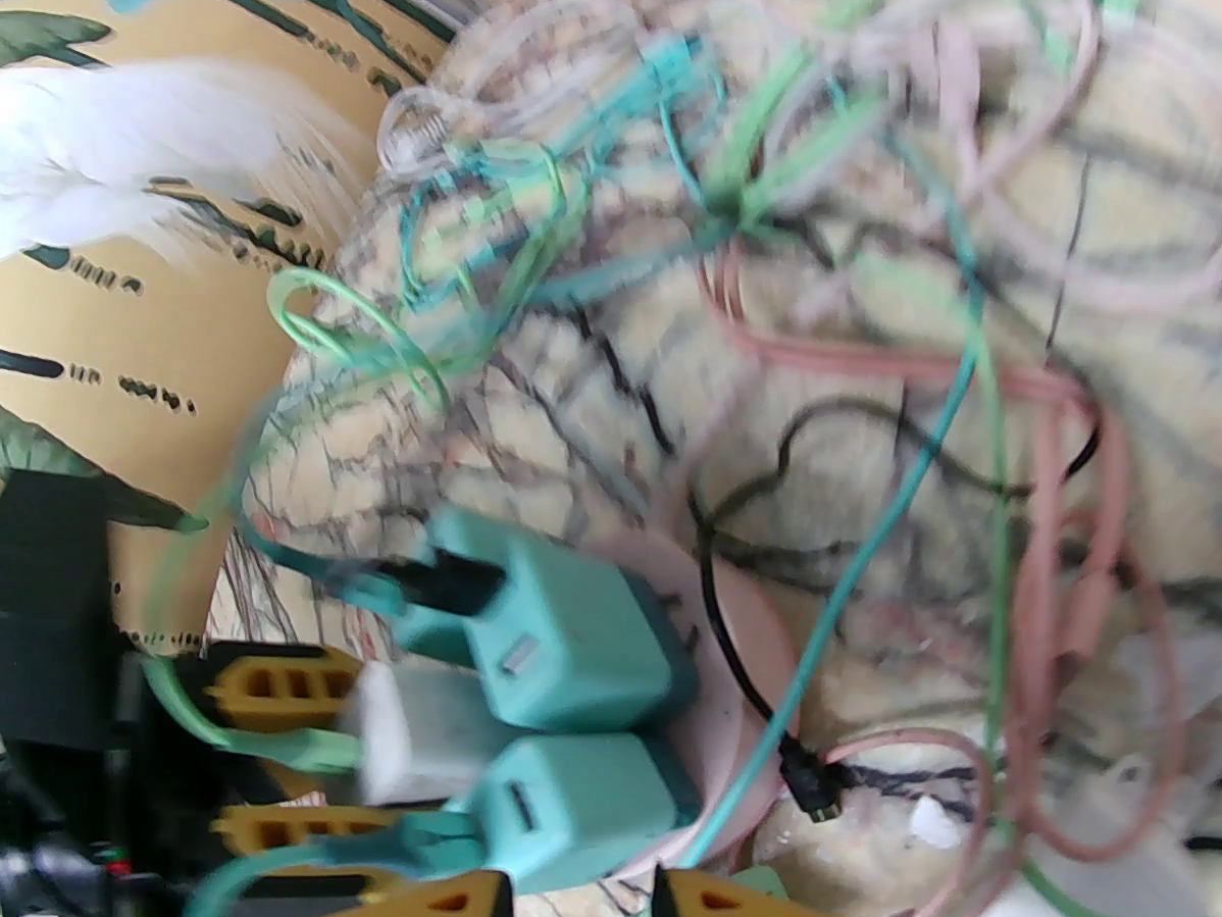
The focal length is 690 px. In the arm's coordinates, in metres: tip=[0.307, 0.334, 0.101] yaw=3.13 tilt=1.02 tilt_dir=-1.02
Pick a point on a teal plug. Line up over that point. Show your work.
Teal plug: at (573, 646)
Spot straight below the gripper: (827, 787)
Error right in the image ≈ -0.028 m
Error up in the image ≈ 0.035 m
Image right, in the arm's axes = (cos(yaw), sin(yaw)) = (cos(3.13), sin(3.13)) = (-1.000, 0.012)
Image up, in the arm's axes = (-sin(yaw), cos(yaw)) = (-0.012, -1.000)
Move = error right × image right + error up × image up = -0.028 × (-1.000, 0.012) + 0.035 × (-0.012, -1.000) = (0.028, -0.035) m
Goal = tip + move = (0.307, 0.334) + (0.028, -0.035) = (0.335, 0.299) m
Distance to move = √(0.028² + (-0.035)²) = 0.045 m
Lined up already (within 0.02 m)? 0.045 ≥ 0.02, so no
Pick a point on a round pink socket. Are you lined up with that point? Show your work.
Round pink socket: at (714, 735)
Spot straight below the gripper: (827, 787)
Error right in the image ≈ -0.020 m
Error up in the image ≈ 0.016 m
Image right, in the arm's axes = (cos(yaw), sin(yaw)) = (cos(3.13), sin(3.13)) = (-1.000, 0.012)
Image up, in the arm's axes = (-sin(yaw), cos(yaw)) = (-0.012, -1.000)
Move = error right × image right + error up × image up = -0.020 × (-1.000, 0.012) + 0.016 × (-0.012, -1.000) = (0.020, -0.016) m
Goal = tip + move = (0.307, 0.334) + (0.020, -0.016) = (0.327, 0.318) m
Distance to move = √(0.020² + (-0.016)²) = 0.026 m
Lined up (within 0.02 m)? 0.026 ≥ 0.02, so no
